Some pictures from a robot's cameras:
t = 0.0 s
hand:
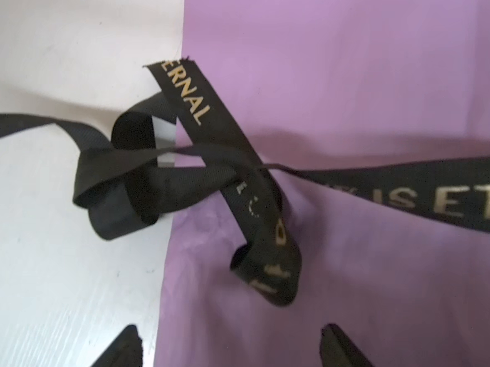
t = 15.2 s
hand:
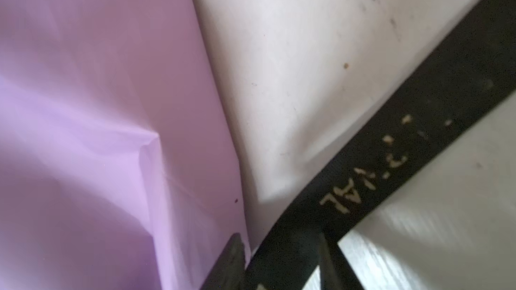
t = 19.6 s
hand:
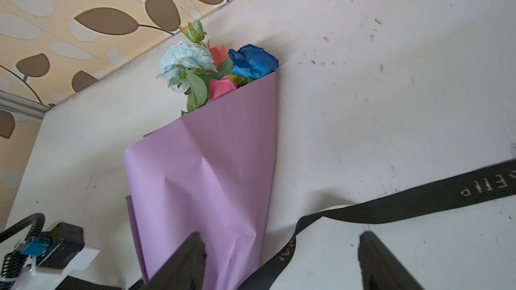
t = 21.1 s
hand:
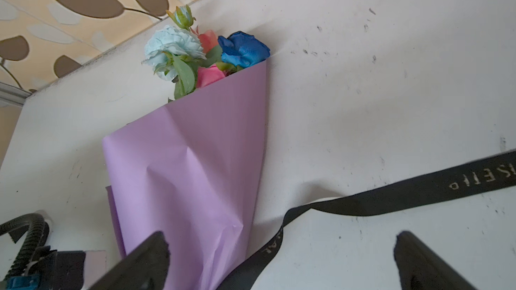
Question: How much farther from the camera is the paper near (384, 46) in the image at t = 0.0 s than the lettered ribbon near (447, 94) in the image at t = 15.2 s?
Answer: 0.043 metres.

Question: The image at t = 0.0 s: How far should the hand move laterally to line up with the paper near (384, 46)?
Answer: 0.064 metres to the right.

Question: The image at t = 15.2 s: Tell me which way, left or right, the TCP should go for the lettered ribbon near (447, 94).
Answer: Right.

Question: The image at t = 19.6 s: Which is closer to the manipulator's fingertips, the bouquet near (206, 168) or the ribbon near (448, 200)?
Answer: The bouquet.

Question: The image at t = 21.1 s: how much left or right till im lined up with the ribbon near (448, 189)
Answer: 0.151 metres to the right.

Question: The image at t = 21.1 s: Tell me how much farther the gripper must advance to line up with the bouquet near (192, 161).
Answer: 0.122 metres.

